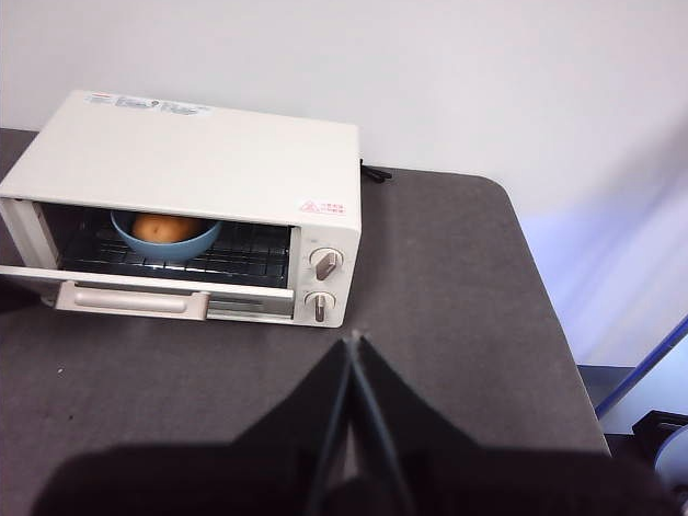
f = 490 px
Distance between the oven at (205, 158) and the potato at (163, 226) please
In cm, please.
9.5 cm
Distance between the point at (493, 351) and the point at (545, 490) please
In cm, please.
66.0 cm
Distance between the point at (205, 364) and the point at (346, 49) please
In cm, please.
52.5 cm
Distance between the point at (403, 416) and the point at (176, 135) please
In cm, please.
55.8 cm
What's the depth to the oven at (205, 158)? In cm, please.
55.5 cm
